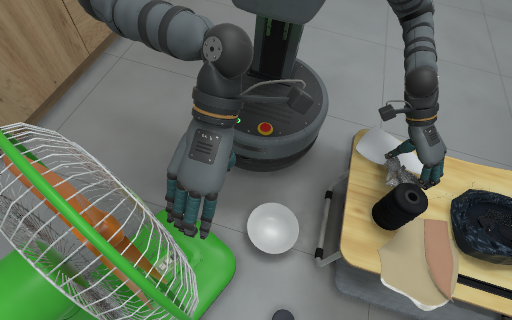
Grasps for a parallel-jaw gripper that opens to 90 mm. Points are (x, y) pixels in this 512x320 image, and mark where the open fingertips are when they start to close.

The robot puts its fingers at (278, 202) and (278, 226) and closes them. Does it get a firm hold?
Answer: Yes

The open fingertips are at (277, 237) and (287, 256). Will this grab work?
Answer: Yes

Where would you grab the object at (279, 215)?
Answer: [[281, 234], [298, 242]]

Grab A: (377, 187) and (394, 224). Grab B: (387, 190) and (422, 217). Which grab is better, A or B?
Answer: B

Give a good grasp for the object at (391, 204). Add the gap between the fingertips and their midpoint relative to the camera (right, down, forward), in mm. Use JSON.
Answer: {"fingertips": [[389, 187], [420, 220]], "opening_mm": 90, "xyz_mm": [322, 94, 608]}

